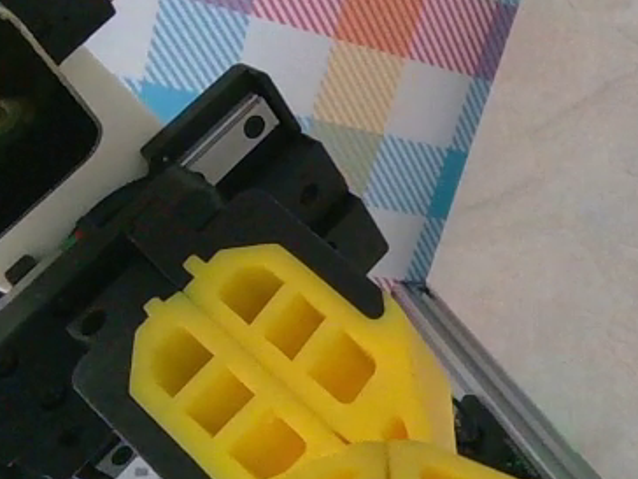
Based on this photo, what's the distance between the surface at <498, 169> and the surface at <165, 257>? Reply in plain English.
Somewhere around 584mm.

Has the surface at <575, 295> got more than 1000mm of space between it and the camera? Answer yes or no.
No.

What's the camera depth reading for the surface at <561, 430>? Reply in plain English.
The camera is 545mm from the surface at <561, 430>.

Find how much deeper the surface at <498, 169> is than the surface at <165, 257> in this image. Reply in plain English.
Something like 540mm.

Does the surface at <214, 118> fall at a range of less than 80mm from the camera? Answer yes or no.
No.

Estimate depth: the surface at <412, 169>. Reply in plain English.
That's 800mm.

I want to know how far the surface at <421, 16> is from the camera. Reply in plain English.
728mm, roughly.

